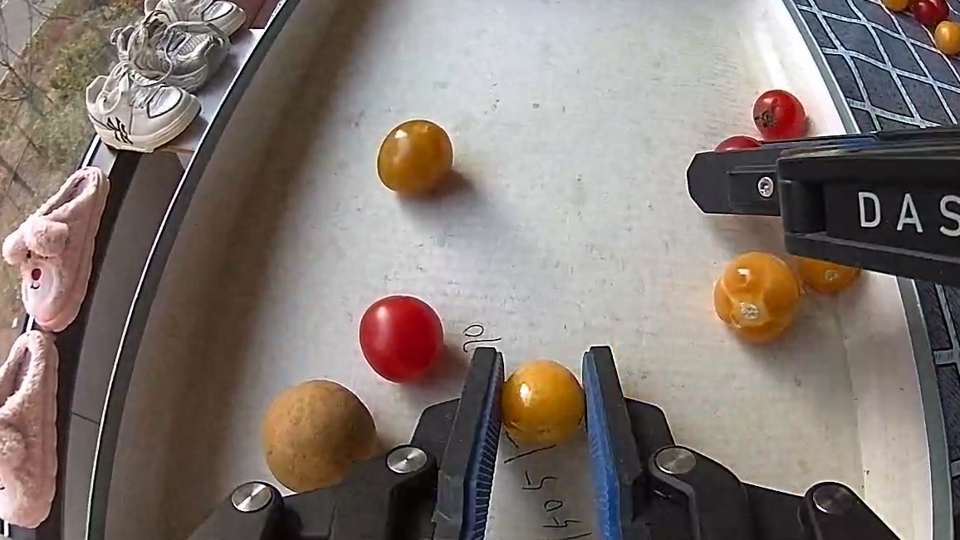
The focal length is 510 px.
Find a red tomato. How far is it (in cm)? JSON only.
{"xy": [402, 339], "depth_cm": 11.4}
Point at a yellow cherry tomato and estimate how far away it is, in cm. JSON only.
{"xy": [540, 395], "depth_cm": 10.9}
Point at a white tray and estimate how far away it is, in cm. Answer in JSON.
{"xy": [581, 51], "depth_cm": 20.4}
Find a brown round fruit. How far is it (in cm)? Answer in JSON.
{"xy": [319, 429], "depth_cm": 9.4}
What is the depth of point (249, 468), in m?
0.108
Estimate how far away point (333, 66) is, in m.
0.187
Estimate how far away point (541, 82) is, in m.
0.191
